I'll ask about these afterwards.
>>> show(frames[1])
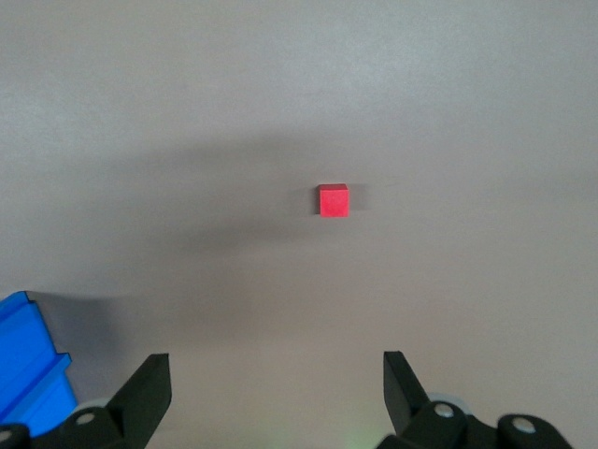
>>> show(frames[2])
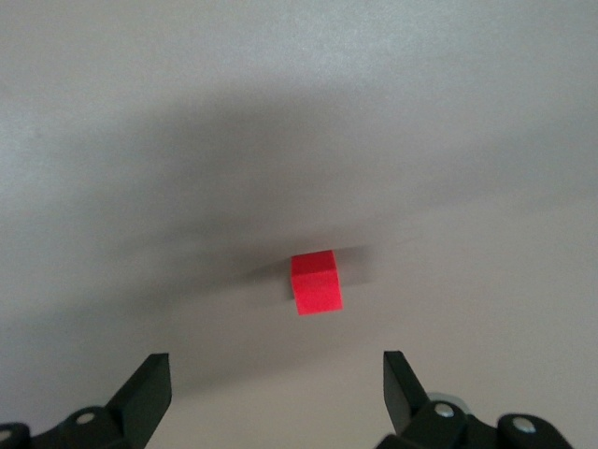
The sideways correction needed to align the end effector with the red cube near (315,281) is 2.3 cm right.
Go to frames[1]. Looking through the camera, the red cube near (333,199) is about 45.3 cm away.
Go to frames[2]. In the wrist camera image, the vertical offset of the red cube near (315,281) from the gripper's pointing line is 0.5 cm up.
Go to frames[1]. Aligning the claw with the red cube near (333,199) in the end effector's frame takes 5.5 cm right and 5.8 cm up.
